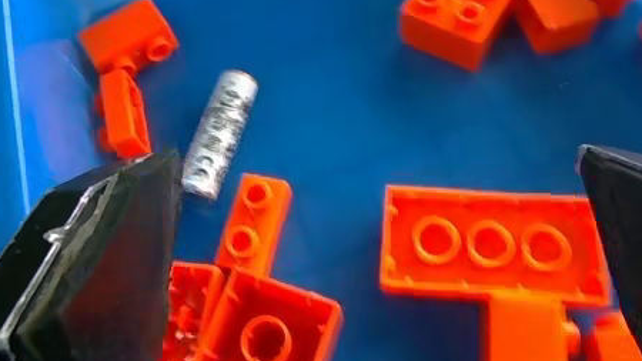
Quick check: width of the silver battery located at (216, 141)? Around 1.4 cm
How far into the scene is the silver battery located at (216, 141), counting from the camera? Around 18.1 cm
